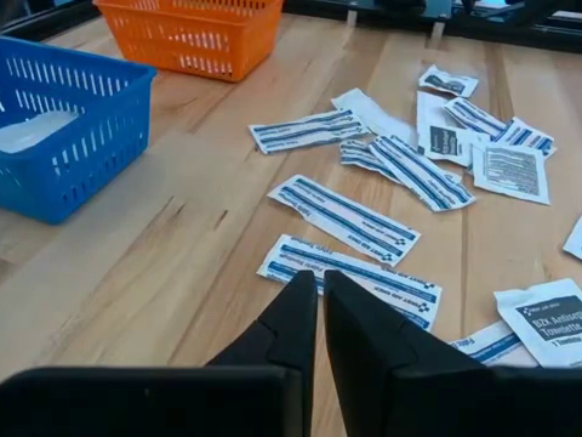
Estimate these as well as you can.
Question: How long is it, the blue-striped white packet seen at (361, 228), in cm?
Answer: 8.9 cm

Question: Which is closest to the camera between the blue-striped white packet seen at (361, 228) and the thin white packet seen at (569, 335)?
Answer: the thin white packet

